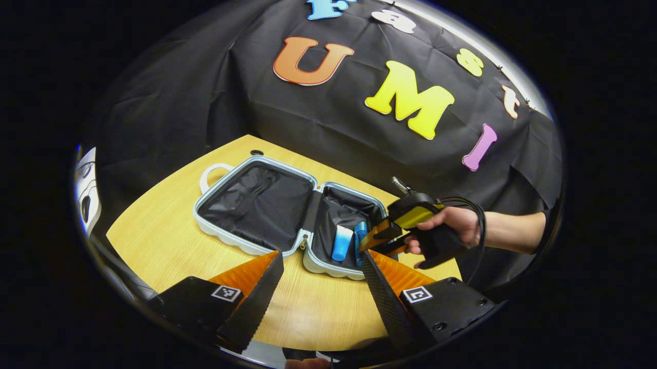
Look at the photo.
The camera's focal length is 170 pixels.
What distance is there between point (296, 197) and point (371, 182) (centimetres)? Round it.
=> Around 45 centimetres.
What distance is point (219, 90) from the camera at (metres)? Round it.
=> I'd estimate 0.49 metres.
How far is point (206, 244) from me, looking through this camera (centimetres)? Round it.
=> 23 centimetres, roughly.
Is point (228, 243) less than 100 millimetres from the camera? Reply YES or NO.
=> NO
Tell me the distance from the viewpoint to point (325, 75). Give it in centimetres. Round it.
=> I'd say 50 centimetres.
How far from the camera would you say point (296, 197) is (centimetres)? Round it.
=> Depth: 40 centimetres.
